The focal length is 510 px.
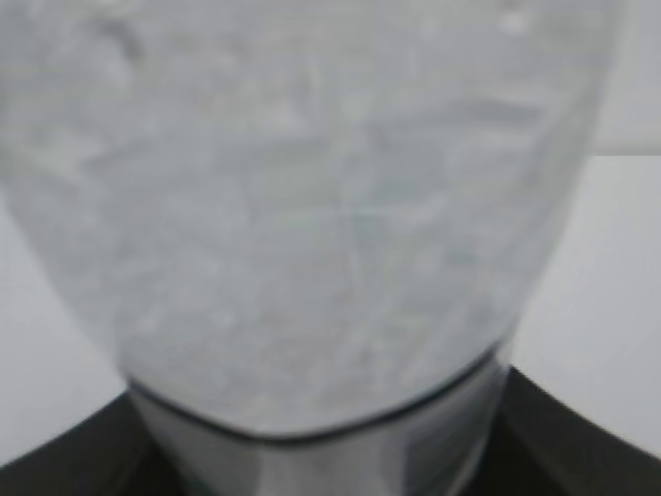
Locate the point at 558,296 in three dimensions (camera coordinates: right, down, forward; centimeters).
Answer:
(13.2, 3.9, 29.9)

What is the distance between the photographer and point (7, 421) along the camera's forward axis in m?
0.250

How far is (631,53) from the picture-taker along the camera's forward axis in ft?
1.321

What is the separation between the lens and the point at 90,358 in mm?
281

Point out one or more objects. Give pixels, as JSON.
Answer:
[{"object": "bottle", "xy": [309, 208]}]

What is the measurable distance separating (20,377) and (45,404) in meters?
0.029

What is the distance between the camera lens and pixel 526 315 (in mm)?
290

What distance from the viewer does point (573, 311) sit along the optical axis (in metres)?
0.288

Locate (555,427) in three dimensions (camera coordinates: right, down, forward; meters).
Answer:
(0.031, 0.028, 0.072)

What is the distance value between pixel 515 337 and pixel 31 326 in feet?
0.918

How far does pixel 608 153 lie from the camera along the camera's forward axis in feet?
1.435

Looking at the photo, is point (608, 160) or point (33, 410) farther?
point (608, 160)

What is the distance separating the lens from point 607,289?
0.989 feet

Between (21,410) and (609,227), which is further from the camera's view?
(609,227)

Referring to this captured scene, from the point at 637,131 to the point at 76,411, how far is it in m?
0.470

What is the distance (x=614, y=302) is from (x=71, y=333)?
1.028ft

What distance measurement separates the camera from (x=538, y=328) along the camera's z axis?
0.919 ft
